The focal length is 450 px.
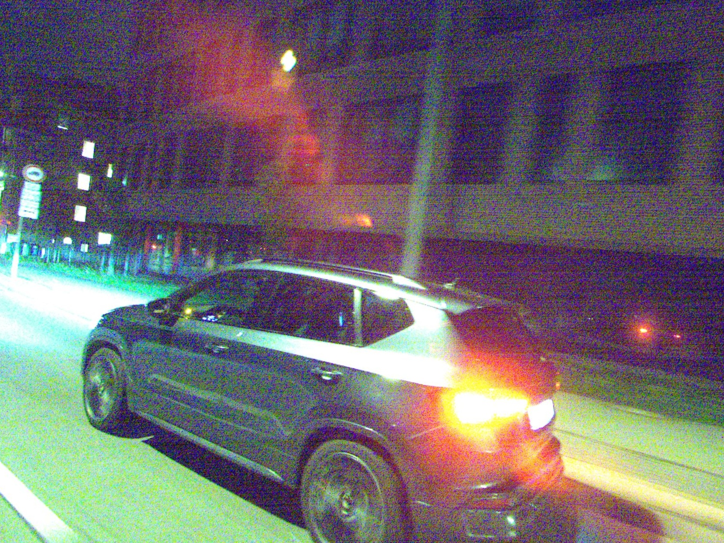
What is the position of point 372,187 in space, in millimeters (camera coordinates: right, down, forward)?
(386, -2731, 15148)

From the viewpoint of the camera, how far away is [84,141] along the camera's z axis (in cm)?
4163

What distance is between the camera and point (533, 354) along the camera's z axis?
223 cm

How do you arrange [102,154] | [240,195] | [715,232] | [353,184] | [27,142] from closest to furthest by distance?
[715,232]
[353,184]
[240,195]
[27,142]
[102,154]

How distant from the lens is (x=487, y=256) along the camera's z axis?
1515cm

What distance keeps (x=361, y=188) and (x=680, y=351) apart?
10.6 meters

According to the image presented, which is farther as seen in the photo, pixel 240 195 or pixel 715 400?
pixel 240 195

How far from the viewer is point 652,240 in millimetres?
10134

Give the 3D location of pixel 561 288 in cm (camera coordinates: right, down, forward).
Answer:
(593, 50, 1290)

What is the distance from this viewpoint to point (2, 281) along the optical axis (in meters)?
16.1

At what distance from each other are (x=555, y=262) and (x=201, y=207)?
16393 millimetres

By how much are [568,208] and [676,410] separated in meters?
5.83

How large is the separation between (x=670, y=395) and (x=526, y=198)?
20.0 ft

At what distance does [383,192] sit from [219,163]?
1064 centimetres

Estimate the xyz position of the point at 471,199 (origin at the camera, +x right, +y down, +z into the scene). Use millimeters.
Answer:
(3204, -2029, 12940)

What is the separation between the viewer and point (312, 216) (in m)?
16.9

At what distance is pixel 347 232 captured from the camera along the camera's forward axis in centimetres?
1812

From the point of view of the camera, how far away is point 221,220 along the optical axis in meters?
21.2

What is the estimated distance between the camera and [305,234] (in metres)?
19.8

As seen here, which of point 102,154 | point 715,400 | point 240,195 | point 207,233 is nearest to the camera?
point 715,400

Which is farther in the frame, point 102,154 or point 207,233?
point 102,154

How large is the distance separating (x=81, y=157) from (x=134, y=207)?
18862 millimetres

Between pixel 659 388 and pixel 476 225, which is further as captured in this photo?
pixel 476 225
